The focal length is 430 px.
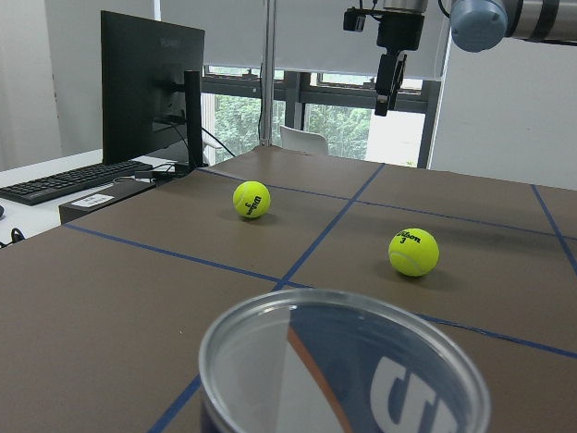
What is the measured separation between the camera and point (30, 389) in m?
0.376

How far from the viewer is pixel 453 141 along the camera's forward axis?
227.4cm

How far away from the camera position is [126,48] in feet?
3.015

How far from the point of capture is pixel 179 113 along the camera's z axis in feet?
3.976

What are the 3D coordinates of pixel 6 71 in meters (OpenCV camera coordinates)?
(-1.360, -0.698, 2.057)

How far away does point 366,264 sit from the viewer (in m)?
0.647

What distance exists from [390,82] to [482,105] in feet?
5.582

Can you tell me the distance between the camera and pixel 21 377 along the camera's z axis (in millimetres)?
387

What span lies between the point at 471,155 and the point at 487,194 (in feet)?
4.426

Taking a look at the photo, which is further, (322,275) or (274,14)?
(274,14)

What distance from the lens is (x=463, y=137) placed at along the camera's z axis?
7.389 feet

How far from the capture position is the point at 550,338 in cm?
49.8

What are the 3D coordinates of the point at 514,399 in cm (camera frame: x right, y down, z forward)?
(21.3, 17.2, 40.2)

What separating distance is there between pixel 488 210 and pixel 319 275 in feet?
1.666

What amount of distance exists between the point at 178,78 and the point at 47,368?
0.932 m

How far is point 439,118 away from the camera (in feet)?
7.446

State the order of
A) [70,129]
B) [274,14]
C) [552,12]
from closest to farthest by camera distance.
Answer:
[552,12]
[274,14]
[70,129]

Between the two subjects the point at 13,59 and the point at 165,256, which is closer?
the point at 165,256

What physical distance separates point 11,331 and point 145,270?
0.174 metres

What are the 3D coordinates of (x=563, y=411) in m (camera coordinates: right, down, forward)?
(0.253, 0.179, 0.392)

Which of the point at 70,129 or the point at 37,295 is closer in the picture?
the point at 37,295

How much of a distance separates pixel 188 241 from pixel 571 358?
1.737ft

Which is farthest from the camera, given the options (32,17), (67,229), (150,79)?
(32,17)
